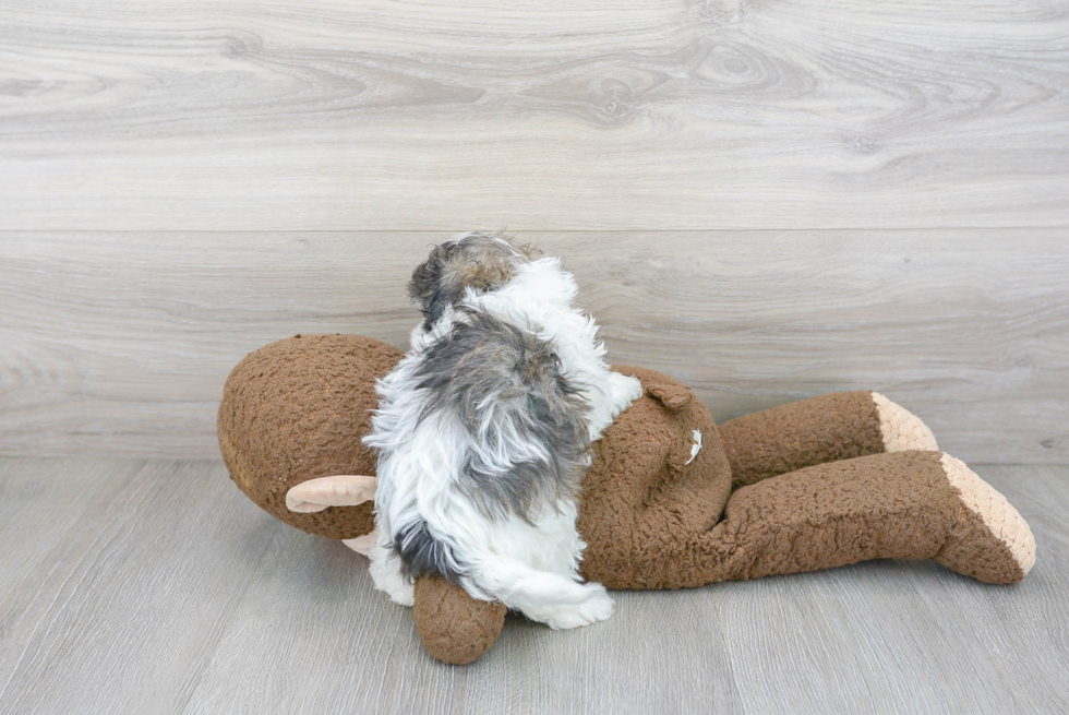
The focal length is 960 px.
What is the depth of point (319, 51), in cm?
79.1
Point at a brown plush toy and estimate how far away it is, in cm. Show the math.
Location: (638, 483)
Endpoints: (224, 444), (1025, 526)
Apparent size = sqrt((1025 - 224)^2 + (526 - 444)^2) = 805 px
Actual size ≈ 60.0 cm
Distance = focal length * actual size / apparent size = 960 * 60.0 / 805 = 71.6 cm
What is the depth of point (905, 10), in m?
0.781
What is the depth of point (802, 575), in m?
0.737
